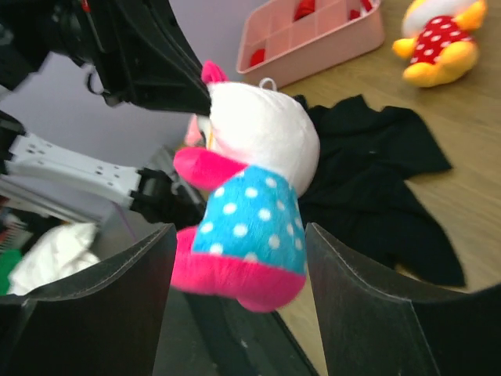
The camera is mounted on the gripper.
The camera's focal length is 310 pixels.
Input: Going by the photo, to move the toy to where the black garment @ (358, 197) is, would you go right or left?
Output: Right.
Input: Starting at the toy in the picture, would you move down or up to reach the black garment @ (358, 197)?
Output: Up.
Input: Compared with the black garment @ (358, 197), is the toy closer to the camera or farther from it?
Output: Closer.
